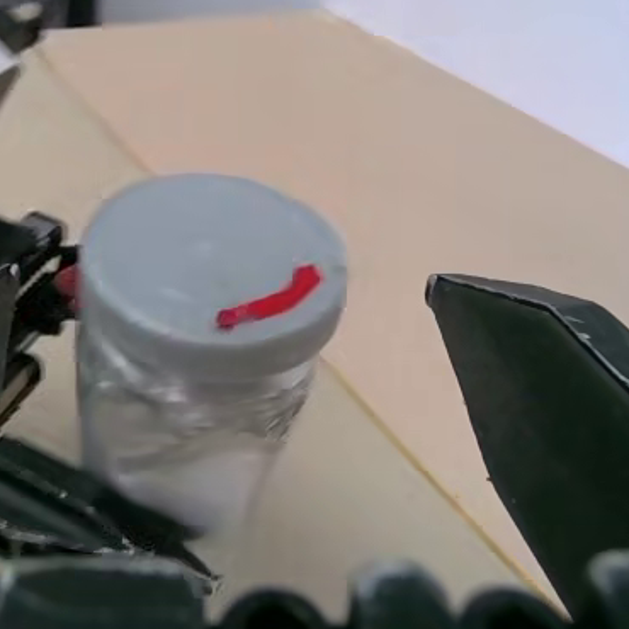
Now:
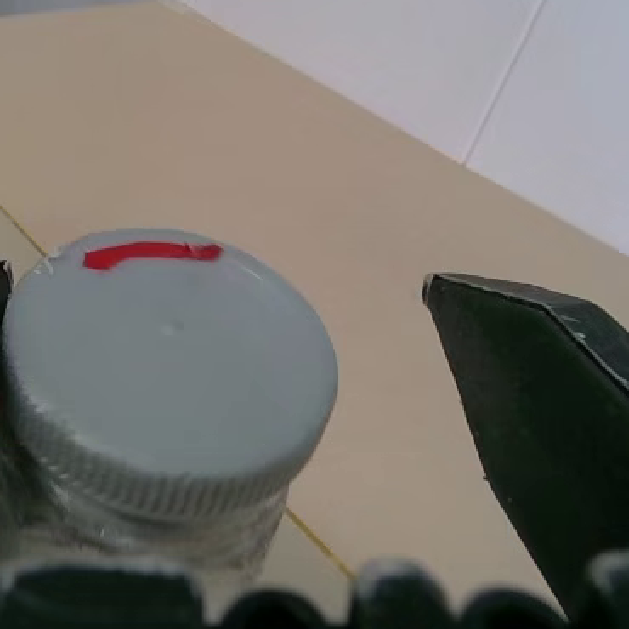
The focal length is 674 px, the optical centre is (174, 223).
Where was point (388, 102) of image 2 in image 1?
[550, 113]
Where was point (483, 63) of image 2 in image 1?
out of view
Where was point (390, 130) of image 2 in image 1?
[550, 142]
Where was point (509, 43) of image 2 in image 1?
out of view
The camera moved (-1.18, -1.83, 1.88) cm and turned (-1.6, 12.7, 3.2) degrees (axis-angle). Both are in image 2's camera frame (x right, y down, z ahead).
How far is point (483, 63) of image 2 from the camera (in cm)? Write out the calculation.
In image 1: out of view, so can't triangulate
Depth by eye ≈ 61.0 cm
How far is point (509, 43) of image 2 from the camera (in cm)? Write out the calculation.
In image 1: out of view, so can't triangulate
Depth by eye ≈ 58.8 cm
